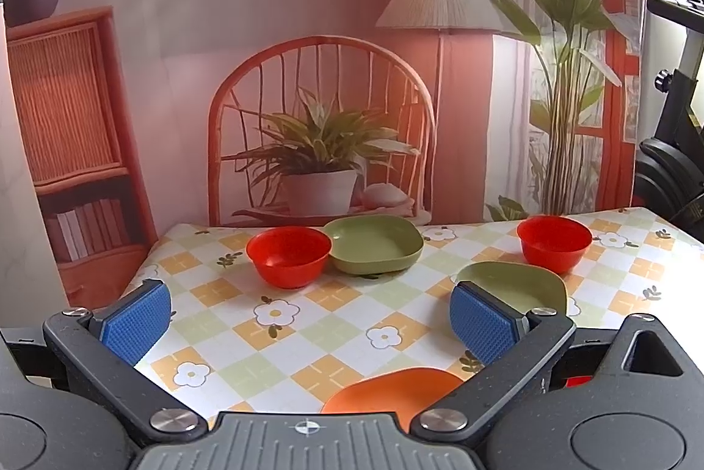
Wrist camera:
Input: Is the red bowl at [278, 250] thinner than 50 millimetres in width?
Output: Nope.
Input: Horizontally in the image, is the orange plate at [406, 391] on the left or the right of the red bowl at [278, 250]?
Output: right
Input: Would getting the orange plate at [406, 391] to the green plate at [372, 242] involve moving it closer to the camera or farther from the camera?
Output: farther
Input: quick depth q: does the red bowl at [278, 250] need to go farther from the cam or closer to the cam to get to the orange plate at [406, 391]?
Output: closer
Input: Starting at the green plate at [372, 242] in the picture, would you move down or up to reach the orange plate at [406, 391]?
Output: down
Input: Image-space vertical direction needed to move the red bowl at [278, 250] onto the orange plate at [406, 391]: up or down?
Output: down
